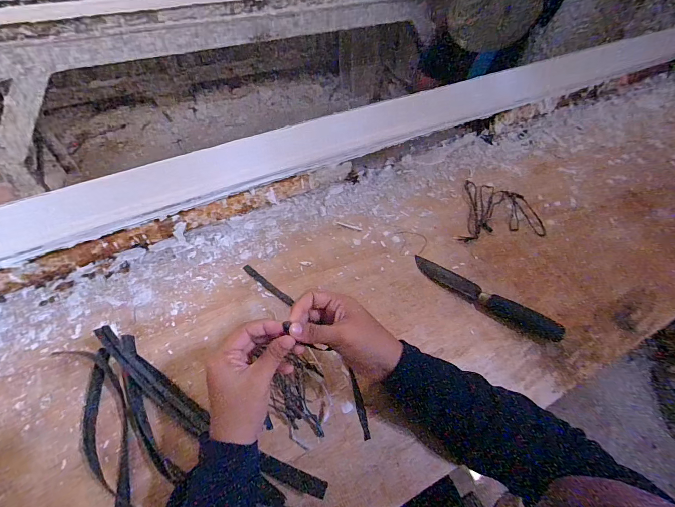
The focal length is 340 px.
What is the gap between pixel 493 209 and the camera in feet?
1.964

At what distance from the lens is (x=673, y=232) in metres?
0.565

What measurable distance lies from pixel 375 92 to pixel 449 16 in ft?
3.000

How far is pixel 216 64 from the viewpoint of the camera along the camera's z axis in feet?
6.797

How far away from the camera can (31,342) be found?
0.428 meters

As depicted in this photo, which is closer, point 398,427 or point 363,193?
point 398,427

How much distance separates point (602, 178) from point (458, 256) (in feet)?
1.303

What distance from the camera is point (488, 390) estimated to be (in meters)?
0.367

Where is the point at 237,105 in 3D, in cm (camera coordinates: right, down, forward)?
(-63.4, -94.3, 216.1)

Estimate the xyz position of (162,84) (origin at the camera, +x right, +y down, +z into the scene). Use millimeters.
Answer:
(-1022, -990, 1986)

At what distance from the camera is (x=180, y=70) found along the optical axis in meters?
1.998

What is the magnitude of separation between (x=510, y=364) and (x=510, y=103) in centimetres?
55.3

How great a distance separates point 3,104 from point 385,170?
120.2 centimetres

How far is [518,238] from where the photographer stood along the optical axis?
57.1 centimetres

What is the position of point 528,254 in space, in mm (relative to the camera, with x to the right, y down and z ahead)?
(311, 1, 551)

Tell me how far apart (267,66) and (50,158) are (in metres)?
1.316

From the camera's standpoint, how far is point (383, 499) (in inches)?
13.60

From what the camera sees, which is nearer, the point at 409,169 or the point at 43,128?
the point at 409,169

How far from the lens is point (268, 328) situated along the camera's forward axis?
1.093 ft

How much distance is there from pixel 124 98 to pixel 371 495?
2.334m

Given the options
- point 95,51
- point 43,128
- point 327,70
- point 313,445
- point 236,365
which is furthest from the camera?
point 327,70

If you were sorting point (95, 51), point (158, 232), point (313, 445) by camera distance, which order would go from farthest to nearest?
point (95, 51) → point (158, 232) → point (313, 445)

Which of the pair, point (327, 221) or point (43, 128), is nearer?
point (327, 221)
